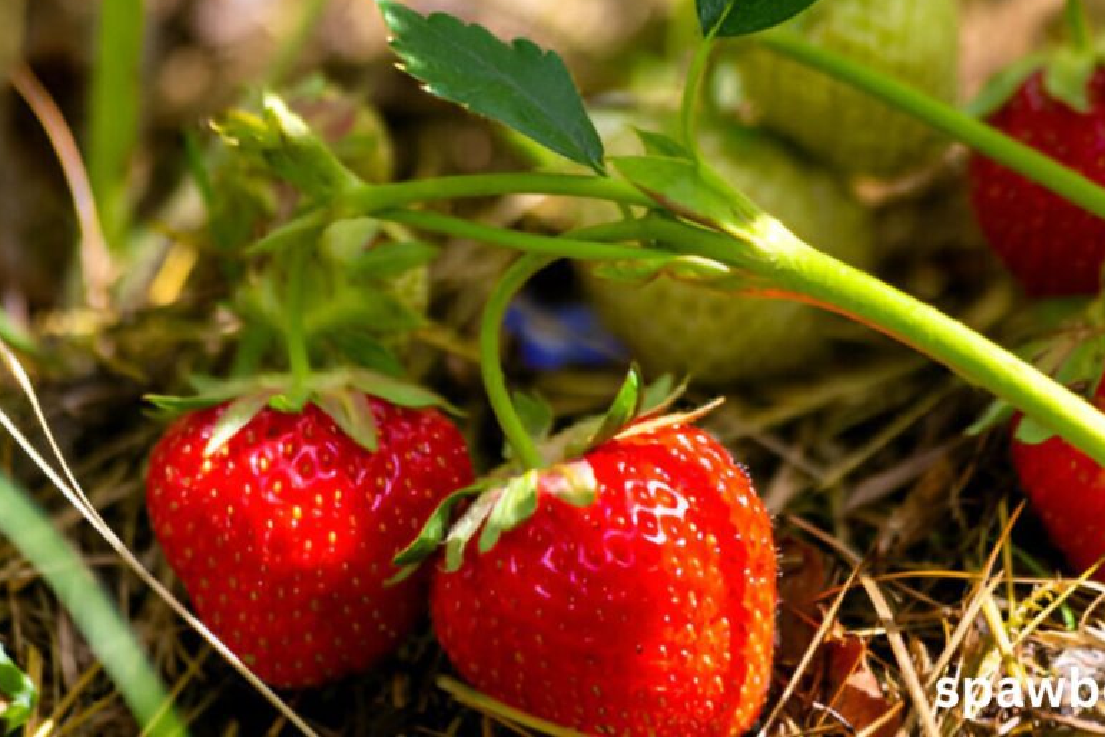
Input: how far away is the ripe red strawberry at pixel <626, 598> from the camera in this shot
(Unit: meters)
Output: 0.200
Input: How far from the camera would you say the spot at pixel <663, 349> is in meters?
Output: 0.266
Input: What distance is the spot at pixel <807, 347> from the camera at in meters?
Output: 0.272
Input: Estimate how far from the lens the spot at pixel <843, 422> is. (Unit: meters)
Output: 0.263
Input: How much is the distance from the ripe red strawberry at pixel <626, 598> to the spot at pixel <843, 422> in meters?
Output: 0.070
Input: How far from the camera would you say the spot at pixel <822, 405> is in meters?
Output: 0.268
